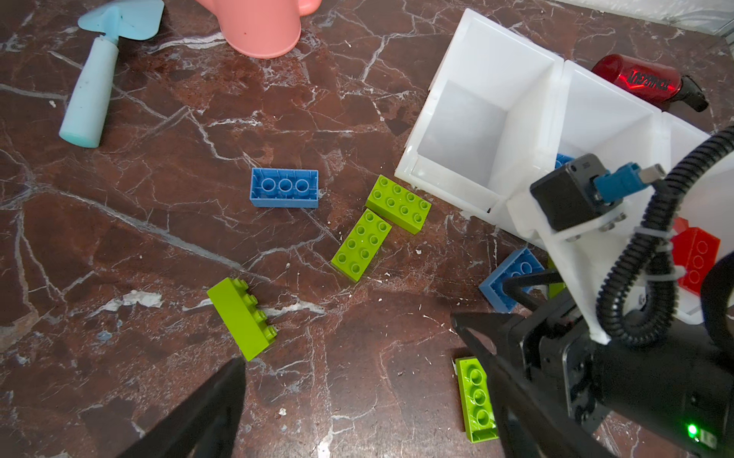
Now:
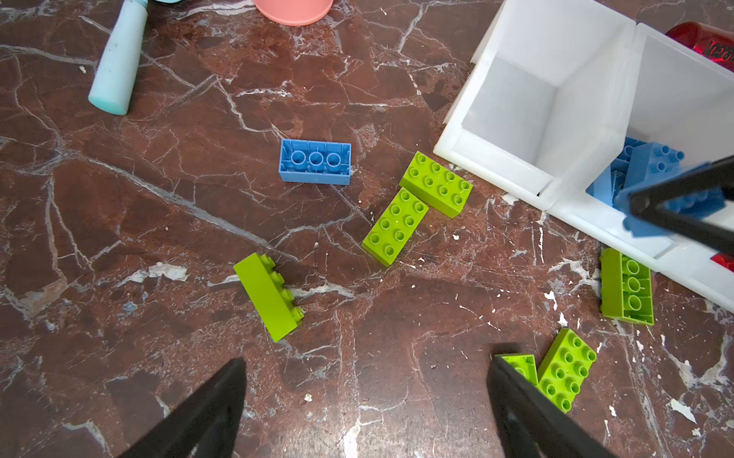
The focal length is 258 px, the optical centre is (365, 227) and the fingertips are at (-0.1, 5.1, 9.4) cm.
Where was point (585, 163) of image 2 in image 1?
[523, 184]
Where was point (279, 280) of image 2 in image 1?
[252, 302]
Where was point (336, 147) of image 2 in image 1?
[304, 174]
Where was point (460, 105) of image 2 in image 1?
[416, 133]
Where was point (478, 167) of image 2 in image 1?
[435, 188]
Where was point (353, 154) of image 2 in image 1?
[320, 178]
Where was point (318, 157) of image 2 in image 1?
[288, 183]
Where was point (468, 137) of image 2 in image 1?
[424, 162]
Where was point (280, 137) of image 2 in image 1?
[251, 165]
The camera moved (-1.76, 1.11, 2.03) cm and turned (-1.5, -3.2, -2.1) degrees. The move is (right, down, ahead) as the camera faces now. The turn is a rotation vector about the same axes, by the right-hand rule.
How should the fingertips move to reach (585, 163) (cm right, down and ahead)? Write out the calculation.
In image 1: (523, 184)
Lens distortion: small
With the camera's turn undone = (523, 184) rotated by (1.5, 3.2, 2.1) degrees = (546, 182)
Parallax in x = 546 - 585 = -39 px
Pixels from centre = 546 - 365 = 181 px
Depth = (focal length × move right - pixels from centre × move ahead) / parallax = (258 × (-1.76) - 181 × 2.03) / (-39) = (-454.08 - 367.43) / (-39) = -821.51 / (-39) = 21.1 cm
Right of the camera ≈ 18.1 cm
Down from the camera ≈ -5.0 cm
Offset = (right, down, depth) - fingertips = (18.1, -5.0, 21.1) - (-0.1, 5.1, 9.4) = (18.2, -10.1, 11.7) cm
Is that point where the fingertips would close? no
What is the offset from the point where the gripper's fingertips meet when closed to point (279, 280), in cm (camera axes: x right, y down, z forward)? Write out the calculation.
In image 1: (252, 302)
Lens distortion: small
With the camera's turn undone = (252, 302) rotated by (1.5, 3.2, 2.1) degrees = (267, 289)
Parallax in x = 267 - 279 = -12 px
Pixels from centre = 267 - 365 = -98 px
Depth = (focal length × move right - pixels from centre × move ahead) / parallax = (258 × (-1.76) - (-98) × 2.03) / (-12) = (-454.08 - (-198.94)) / (-12) = -255.14 / (-12) = 21.3 cm
Right of the camera ≈ -7.1 cm
Down from the camera ≈ 4.1 cm
Offset = (right, down, depth) - fingertips = (-7.1, 4.1, 21.3) - (-0.1, 5.1, 9.4) = (-7.0, -1.0, 11.9) cm
Is that point where the fingertips would close? no
